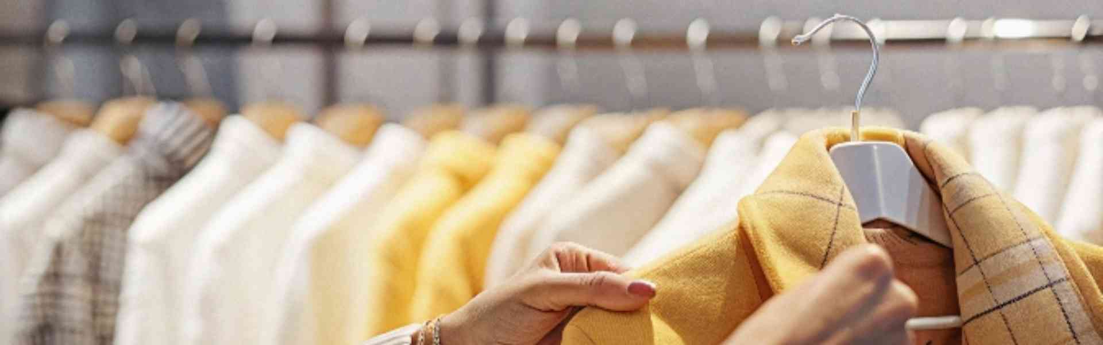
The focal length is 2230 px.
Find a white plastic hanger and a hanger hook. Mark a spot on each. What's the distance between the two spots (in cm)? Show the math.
White plastic hanger: at (888, 180), depth ≈ 156.9 cm
Hanger hook: at (868, 74), depth ≈ 159.6 cm
Difference in the image plane ≈ 7.6 cm
Depth difference = 159.6 - 156.9 = 2.7 cm
Distance = √(difference in the image plane² + depth difference²) = √(7.6² + 2.7²) = 8.1 cm
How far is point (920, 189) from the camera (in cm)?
157.3
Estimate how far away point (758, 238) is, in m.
1.507
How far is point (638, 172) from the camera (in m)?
2.221
